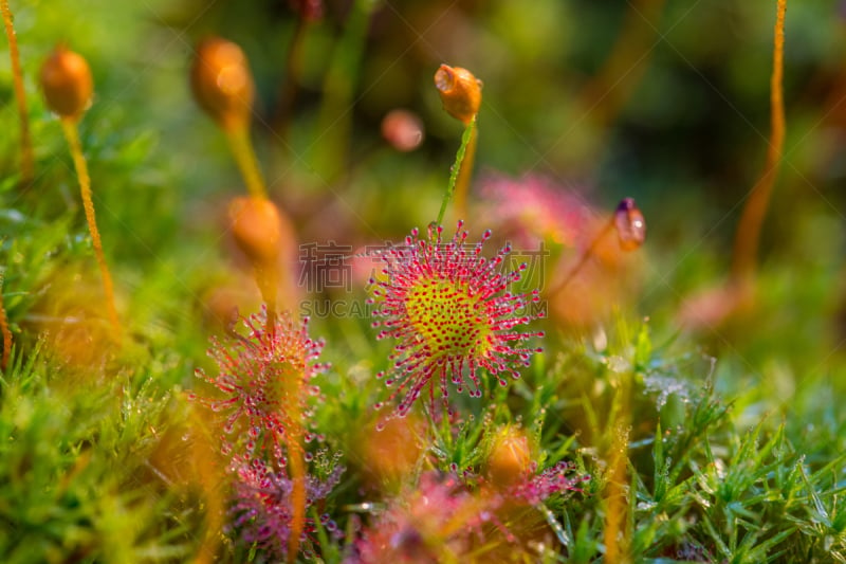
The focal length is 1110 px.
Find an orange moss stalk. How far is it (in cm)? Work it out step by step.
Position in the image: (70, 110)
Edge pixels: (59, 47), (118, 337)
Apparent span = sqrt((118 - 59)**2 + (337 - 47)**2) = 296 px
Real span ~ 1.5 cm
Distance = focal length * real span / apparent span = 1110 * 1.5 / 296 = 5.6 cm
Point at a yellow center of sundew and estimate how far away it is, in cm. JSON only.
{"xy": [448, 320], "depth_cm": 5.9}
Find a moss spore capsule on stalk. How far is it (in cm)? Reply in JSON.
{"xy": [223, 83], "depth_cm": 6.3}
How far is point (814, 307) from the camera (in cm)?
8.5
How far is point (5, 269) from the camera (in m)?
0.061
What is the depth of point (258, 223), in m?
0.057
